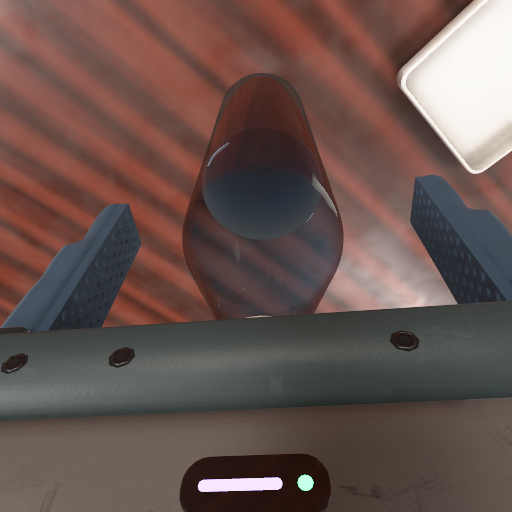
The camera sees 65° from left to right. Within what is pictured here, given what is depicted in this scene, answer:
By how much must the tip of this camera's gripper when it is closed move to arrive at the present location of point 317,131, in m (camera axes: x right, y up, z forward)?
(0.044, 0.084, 0.166)

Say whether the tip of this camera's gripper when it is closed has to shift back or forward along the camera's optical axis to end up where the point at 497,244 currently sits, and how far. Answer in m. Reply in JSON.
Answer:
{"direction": "back", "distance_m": 0.052}

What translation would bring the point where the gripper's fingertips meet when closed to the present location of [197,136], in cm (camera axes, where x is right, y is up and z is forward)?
(-5.4, 8.1, 17.0)

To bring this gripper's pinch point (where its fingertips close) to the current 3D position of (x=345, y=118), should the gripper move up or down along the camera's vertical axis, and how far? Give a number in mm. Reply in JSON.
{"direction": "up", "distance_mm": 92}

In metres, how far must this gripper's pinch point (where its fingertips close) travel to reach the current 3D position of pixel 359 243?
0.245

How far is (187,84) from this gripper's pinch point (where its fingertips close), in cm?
19.5

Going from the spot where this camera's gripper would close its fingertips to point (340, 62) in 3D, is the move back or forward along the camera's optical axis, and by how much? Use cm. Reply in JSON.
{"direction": "forward", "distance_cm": 13.7}

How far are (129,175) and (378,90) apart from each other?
0.216 metres

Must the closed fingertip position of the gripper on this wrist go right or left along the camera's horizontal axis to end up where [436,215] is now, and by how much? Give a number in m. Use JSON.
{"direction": "right", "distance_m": 0.053}

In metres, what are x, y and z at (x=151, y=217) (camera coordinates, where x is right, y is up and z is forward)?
(-0.097, 0.036, 0.377)

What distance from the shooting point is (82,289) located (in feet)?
0.397

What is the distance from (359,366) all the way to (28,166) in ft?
1.208

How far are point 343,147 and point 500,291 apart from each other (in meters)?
0.260

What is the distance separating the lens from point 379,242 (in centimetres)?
38.8

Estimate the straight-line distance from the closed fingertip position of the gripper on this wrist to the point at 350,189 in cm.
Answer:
21.3

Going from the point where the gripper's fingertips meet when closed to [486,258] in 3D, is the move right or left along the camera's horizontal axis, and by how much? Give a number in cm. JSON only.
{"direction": "right", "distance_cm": 5.5}

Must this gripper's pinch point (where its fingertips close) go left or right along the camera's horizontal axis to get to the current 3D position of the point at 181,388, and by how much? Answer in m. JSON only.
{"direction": "left", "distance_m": 0.018}

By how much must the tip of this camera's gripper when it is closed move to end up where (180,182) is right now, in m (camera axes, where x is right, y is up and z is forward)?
(-0.072, 0.047, 0.194)

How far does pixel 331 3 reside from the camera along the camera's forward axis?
0.917 feet

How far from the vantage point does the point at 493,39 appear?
0.943 feet
